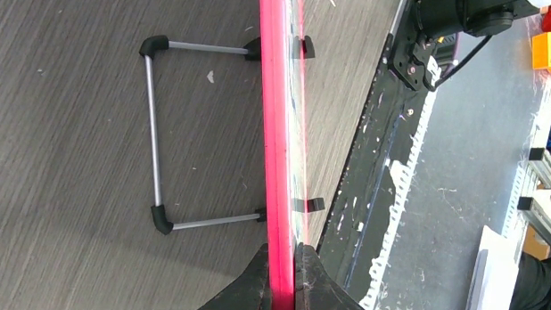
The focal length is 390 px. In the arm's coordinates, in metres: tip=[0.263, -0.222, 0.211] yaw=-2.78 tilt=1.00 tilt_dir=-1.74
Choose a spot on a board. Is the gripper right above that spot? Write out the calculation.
Board: at (282, 55)
Spot straight below the gripper: (130, 216)
Error right in the picture ≈ -0.033 m, after correcting for the viewing angle (in raw pixels, the point is right of the landing spot)
Error up in the picture ≈ 0.057 m
Picture right, in the arm's axes = (cos(yaw), sin(yaw)) = (cos(-2.78), sin(-2.78)) = (-0.935, -0.354)
Picture up, in the arm's axes = (-sin(yaw), cos(yaw)) = (0.354, -0.935)
Move = error right × picture right + error up × picture up = -0.033 × (-0.935, -0.354) + 0.057 × (0.354, -0.935) = (0.051, -0.042) m
New position = tip + move = (0.263, -0.222) + (0.051, -0.042) = (0.314, -0.264) m
Length of the move = √(0.051² + (-0.042)²) = 0.066 m
Lined up (within 0.02 m)? 0.066 ≥ 0.02, so no
